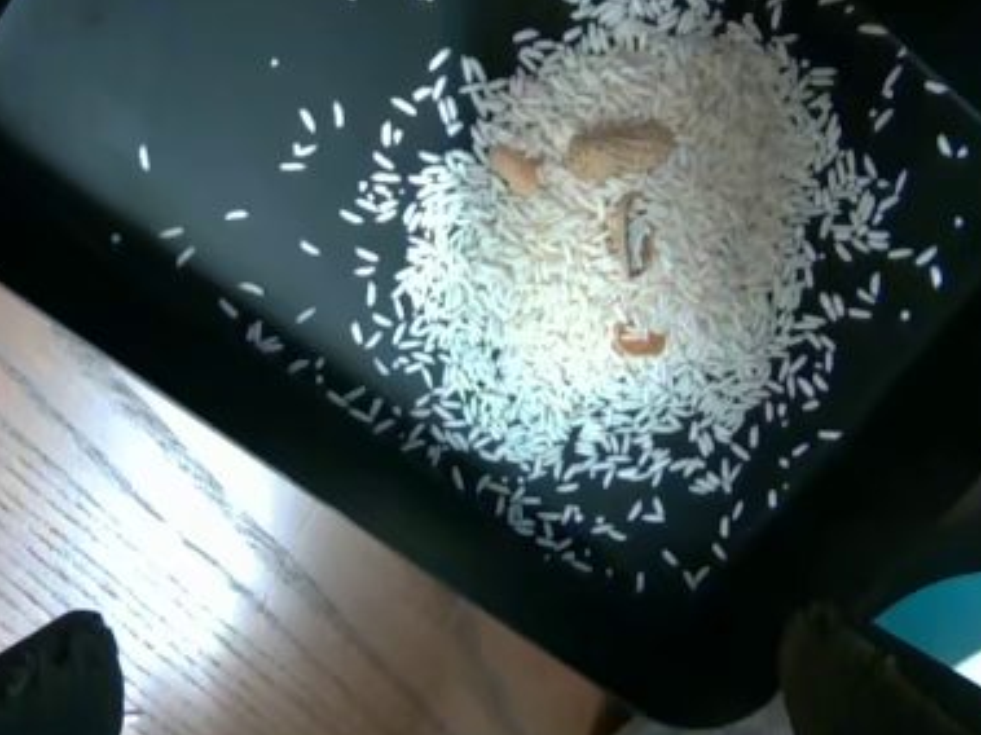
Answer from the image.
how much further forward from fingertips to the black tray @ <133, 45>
roughly 15.4 centimeters
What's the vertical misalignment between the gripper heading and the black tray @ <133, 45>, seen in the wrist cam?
up 5.0 centimeters
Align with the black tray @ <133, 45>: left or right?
left
